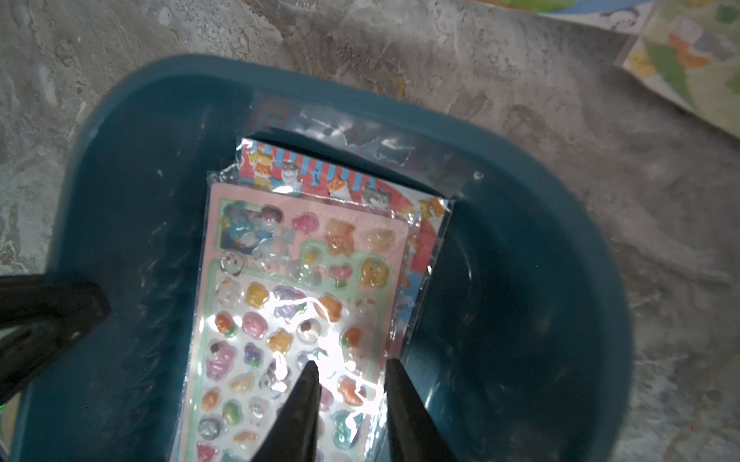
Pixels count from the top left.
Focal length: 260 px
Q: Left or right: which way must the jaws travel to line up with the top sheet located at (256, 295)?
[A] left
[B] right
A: [A]
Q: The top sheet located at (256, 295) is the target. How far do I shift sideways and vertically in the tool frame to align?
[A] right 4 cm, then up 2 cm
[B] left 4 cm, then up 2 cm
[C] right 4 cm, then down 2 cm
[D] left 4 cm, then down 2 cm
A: [B]
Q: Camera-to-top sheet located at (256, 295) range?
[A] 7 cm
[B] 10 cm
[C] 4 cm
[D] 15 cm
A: [B]
